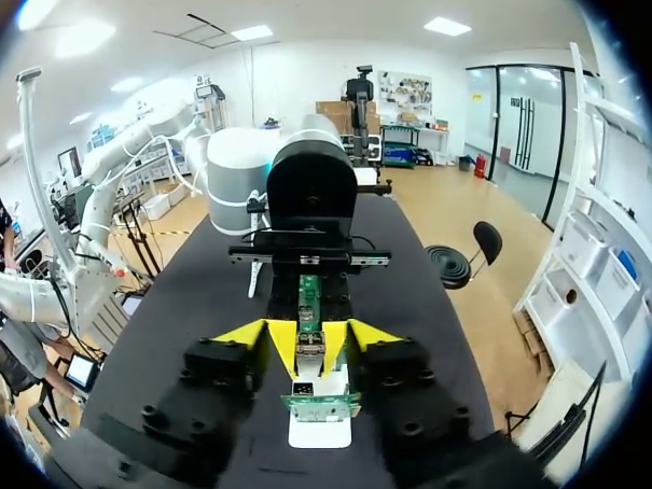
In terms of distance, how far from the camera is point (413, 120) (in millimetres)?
3658

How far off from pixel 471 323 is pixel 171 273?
5.016ft

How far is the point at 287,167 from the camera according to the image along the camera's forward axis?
0.445ft

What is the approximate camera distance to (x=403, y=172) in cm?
344.7

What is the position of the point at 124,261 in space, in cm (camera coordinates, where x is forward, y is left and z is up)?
(52.4, 65.1, -5.8)

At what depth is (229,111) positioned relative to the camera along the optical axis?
3.359 m

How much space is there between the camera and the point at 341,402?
0.512 ft

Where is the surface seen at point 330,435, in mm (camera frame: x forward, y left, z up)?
(209, -8, -238)

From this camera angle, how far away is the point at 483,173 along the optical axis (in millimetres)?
3439

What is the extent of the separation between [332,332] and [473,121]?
5145 millimetres

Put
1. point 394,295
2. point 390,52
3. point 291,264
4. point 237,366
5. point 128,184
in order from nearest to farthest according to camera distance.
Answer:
point 237,366 < point 291,264 < point 394,295 < point 390,52 < point 128,184

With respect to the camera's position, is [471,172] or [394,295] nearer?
[394,295]

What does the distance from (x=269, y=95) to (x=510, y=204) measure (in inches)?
168.50

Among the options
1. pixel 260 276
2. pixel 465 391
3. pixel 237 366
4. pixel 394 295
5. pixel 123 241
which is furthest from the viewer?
pixel 123 241

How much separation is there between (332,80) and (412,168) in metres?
2.100

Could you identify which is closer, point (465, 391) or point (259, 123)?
point (465, 391)

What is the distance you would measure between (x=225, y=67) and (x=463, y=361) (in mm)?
4667

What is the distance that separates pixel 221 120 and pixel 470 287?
4.451 m

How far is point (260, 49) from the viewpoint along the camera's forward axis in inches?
106.92

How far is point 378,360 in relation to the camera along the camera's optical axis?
7.3cm

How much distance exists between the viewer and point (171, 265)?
1.664 ft

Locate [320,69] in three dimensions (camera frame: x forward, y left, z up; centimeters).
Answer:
(305.8, 5.8, 299.4)
